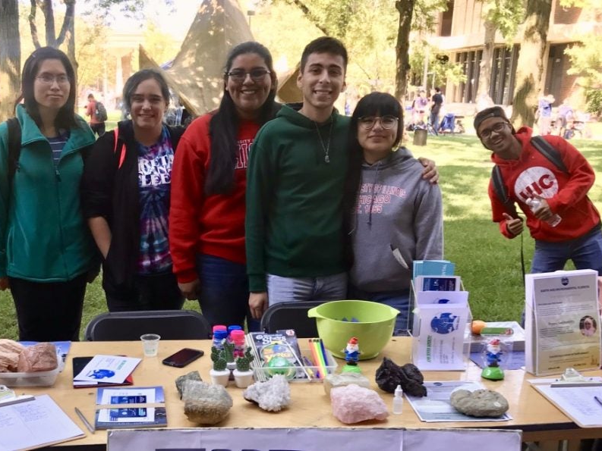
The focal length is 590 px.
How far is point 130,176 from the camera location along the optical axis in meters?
2.56

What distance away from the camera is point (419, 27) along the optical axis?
566 inches

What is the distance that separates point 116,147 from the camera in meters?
2.59

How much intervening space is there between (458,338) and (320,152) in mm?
909

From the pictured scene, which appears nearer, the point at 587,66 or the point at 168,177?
the point at 168,177

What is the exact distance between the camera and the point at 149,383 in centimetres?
183

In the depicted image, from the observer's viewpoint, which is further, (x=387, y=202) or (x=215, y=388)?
(x=387, y=202)

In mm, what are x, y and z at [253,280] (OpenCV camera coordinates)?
(-196, 228, 2445)

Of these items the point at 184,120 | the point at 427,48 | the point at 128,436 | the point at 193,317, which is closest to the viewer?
the point at 128,436

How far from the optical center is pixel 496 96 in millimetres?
33704

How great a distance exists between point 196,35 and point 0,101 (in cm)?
501

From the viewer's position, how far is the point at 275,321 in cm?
235

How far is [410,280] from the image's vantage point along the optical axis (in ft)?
7.84

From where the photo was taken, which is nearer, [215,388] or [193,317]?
[215,388]

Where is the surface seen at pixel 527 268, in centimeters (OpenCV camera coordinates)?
(225, 43, 585)

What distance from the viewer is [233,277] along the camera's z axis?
2.58m

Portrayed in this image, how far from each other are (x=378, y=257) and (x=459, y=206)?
6791mm

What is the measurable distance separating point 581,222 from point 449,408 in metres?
2.07

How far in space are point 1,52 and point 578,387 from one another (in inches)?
408

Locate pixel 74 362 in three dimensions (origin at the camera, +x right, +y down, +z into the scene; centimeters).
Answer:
(-75, 45, 194)

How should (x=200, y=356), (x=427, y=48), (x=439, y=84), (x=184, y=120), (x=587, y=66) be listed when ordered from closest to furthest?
(x=200, y=356), (x=184, y=120), (x=427, y=48), (x=587, y=66), (x=439, y=84)

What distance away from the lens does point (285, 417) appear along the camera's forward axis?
5.34 feet

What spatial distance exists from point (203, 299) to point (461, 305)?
1.18m
